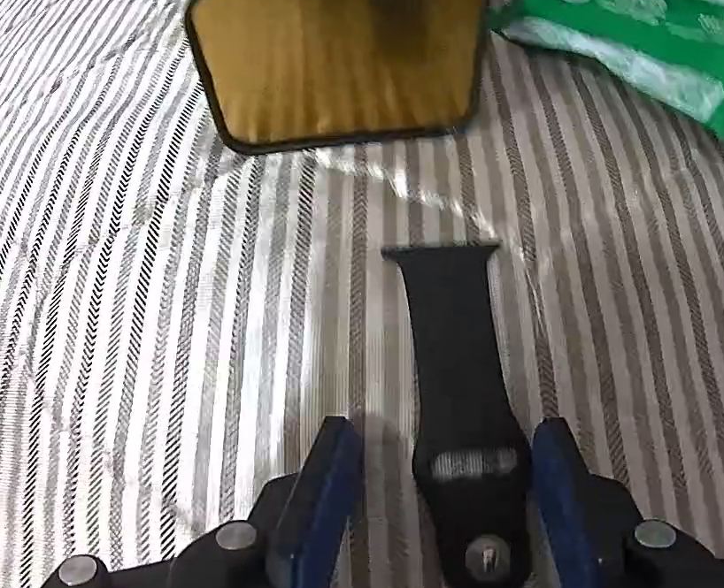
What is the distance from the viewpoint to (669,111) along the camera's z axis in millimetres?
171

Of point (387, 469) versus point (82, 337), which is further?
point (82, 337)

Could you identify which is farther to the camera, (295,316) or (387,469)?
(295,316)

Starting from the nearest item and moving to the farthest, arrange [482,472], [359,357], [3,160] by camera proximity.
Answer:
[482,472] < [359,357] < [3,160]

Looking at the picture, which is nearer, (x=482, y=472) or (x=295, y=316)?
(x=482, y=472)

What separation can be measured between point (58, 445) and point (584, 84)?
21.2 centimetres

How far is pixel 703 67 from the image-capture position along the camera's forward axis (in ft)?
0.448

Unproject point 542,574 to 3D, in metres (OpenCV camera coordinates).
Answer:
(0.039, 0.065, 0.108)

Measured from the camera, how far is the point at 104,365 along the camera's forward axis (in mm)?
142

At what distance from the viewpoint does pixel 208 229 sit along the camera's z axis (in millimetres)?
159

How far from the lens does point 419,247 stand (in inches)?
5.90

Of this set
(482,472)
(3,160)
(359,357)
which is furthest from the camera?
(3,160)

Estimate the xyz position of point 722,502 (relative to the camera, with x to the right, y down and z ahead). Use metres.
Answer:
(0.090, 0.054, 0.109)

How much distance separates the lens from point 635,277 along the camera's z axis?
0.460ft

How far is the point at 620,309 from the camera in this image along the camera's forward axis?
0.136m

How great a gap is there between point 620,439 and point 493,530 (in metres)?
0.040

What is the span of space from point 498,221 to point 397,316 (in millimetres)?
41

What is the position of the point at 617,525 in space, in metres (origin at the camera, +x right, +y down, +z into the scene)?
(0.039, 0.037, 0.073)

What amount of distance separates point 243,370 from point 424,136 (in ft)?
0.299

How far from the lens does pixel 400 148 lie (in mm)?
167

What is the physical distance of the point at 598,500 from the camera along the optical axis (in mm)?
79

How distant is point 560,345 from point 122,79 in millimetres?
198
